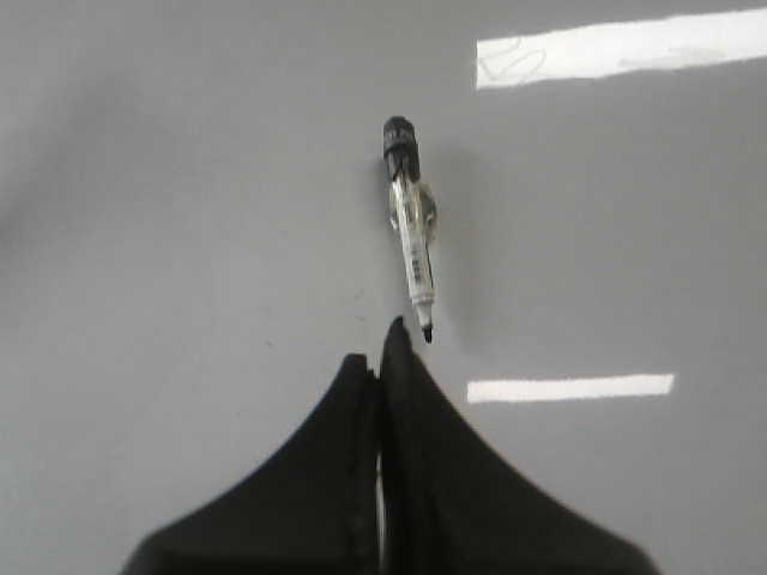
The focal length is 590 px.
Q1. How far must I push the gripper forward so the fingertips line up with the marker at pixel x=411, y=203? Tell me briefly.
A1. Around 9.8 inches to go.

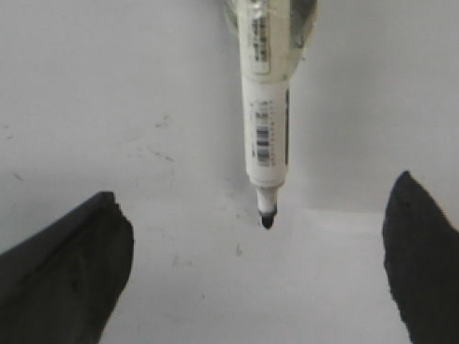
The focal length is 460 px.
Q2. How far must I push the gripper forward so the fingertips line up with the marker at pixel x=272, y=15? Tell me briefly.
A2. Around 1.1 inches to go.

